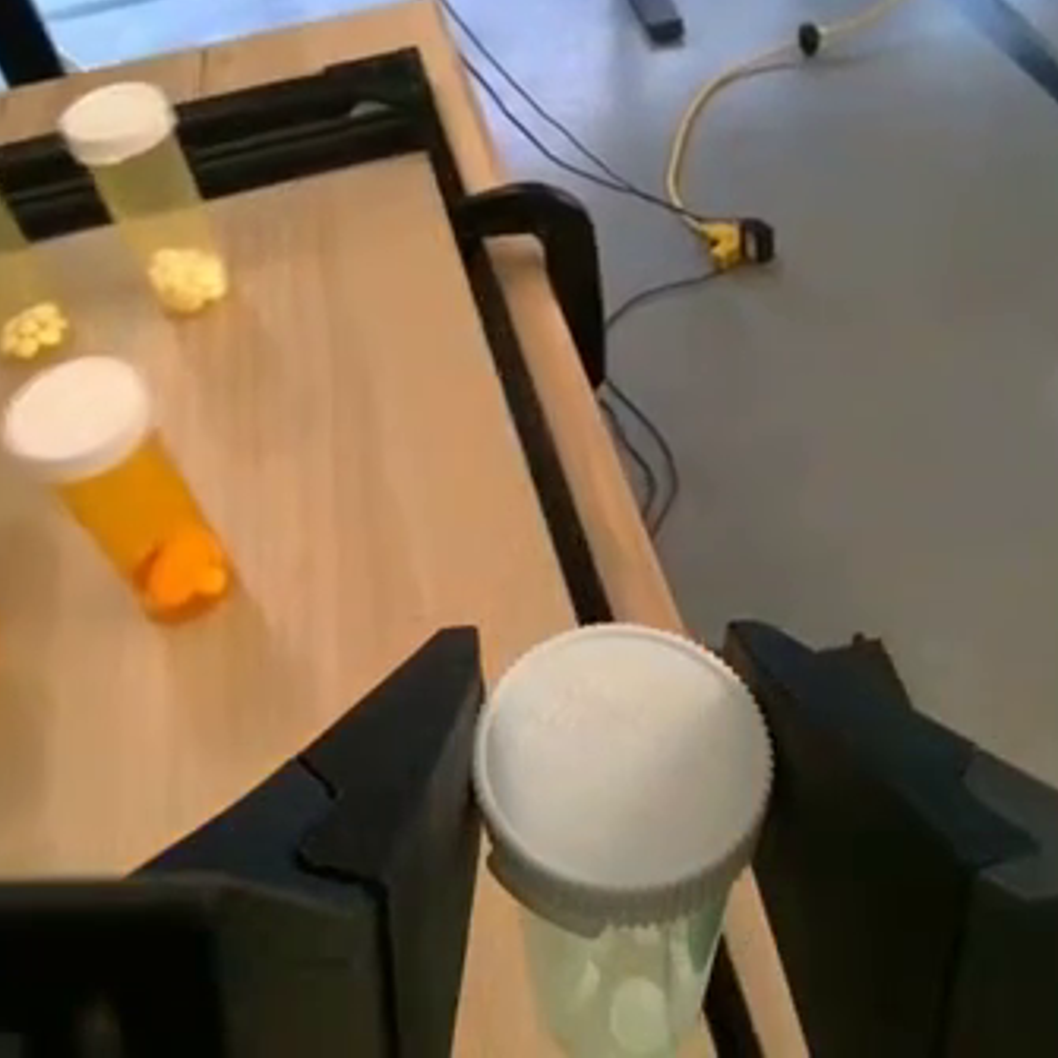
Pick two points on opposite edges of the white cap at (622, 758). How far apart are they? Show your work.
Real size ≈ 2.7 cm
Edge pixels: (622, 626), (622, 923)
Size in pixels = 923 - 626 = 297 px
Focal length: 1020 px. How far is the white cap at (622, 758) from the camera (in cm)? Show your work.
Depth = focal length * real size / size in pixels = 1020 * 2.7 / 297 = 9.3 cm
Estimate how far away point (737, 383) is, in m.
1.601
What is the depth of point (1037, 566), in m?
1.346
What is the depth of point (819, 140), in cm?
196.2
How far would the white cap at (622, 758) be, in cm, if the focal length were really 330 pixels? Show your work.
Depth = focal length * real size / size in pixels = 330 * 2.7 / 297 = 3.0 cm
